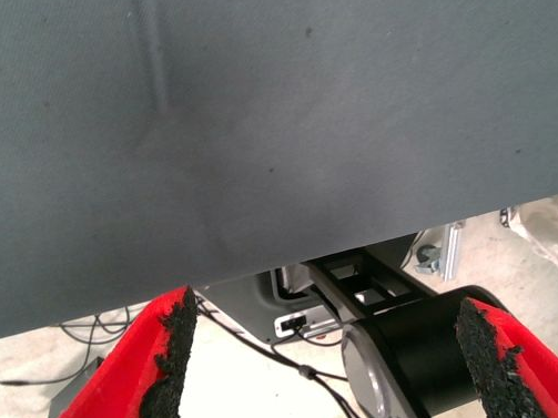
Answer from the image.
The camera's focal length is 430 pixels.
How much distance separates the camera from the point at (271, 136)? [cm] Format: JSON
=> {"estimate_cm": 14.3}
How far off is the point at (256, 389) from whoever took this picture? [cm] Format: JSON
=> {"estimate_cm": 143.9}
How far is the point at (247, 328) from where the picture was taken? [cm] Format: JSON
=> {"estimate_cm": 92.3}
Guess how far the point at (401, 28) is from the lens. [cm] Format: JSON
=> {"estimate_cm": 13.9}
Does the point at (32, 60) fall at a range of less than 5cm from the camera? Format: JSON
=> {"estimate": false}
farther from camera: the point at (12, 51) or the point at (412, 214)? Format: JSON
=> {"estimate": "point at (412, 214)"}
